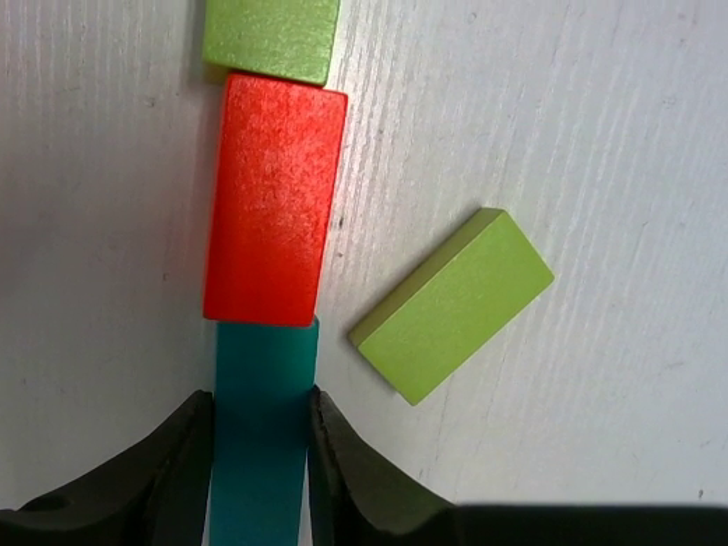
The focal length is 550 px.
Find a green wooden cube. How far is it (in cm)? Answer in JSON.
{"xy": [271, 34], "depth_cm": 10.3}
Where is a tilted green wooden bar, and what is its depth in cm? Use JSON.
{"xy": [452, 306], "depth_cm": 13.9}
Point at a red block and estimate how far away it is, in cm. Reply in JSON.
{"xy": [273, 196], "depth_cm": 11.3}
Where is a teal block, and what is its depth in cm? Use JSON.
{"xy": [259, 462], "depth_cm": 14.6}
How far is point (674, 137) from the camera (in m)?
0.145
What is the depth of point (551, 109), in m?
0.139
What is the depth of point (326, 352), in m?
0.151
